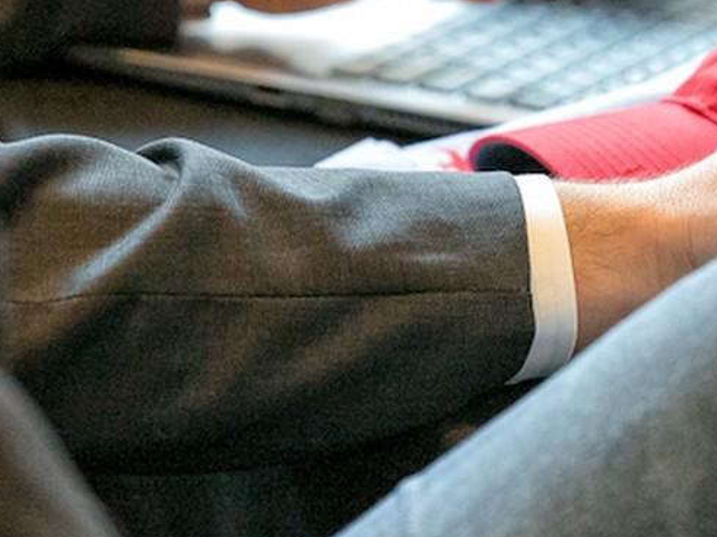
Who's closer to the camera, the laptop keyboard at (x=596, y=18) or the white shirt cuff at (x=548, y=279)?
The white shirt cuff is in front.

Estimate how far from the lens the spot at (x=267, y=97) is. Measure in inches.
The camera is 47 inches from the spot at (x=267, y=97).

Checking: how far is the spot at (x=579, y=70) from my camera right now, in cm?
Somewhere near 123 centimeters.

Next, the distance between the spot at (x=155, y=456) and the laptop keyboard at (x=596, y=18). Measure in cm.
Around 40 centimeters, point to point.

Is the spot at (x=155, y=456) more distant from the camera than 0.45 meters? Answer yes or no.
yes

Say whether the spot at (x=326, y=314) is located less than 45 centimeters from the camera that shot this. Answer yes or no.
no

